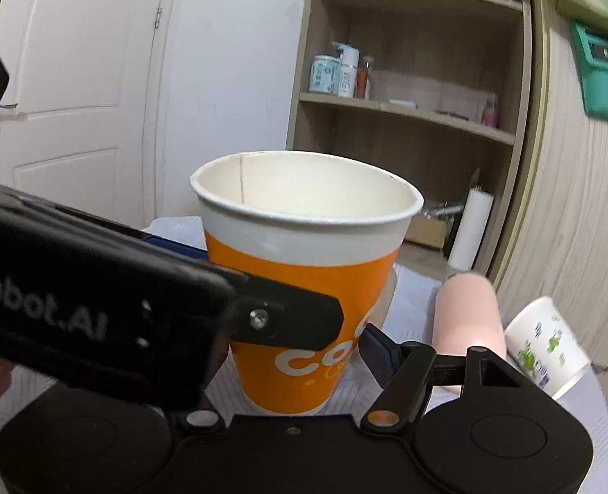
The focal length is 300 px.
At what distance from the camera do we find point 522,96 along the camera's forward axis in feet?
1.360

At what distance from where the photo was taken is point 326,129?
0.784 meters

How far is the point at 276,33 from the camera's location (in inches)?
36.35

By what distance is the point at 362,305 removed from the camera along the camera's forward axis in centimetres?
10.6

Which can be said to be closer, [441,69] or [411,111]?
[411,111]

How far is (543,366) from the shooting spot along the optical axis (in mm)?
182

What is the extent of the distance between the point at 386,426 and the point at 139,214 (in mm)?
1469

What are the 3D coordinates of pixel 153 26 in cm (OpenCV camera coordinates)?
(-64.1, -98.3, 96.0)

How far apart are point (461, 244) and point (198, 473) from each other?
683 millimetres

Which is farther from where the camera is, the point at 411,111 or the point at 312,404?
the point at 411,111

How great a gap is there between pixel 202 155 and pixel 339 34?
77.4cm

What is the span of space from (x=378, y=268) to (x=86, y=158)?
4.163 feet

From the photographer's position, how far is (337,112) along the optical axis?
0.818 meters

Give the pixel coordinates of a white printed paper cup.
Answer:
(549, 343)

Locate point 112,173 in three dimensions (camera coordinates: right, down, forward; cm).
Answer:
(-79.7, -31.9, 108.2)

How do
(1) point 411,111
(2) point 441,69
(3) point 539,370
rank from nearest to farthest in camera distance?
1. (3) point 539,370
2. (1) point 411,111
3. (2) point 441,69

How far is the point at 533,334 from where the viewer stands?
0.657 feet

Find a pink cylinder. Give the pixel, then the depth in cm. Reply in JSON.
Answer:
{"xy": [467, 327], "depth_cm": 18.7}

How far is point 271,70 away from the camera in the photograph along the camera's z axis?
98.1 cm
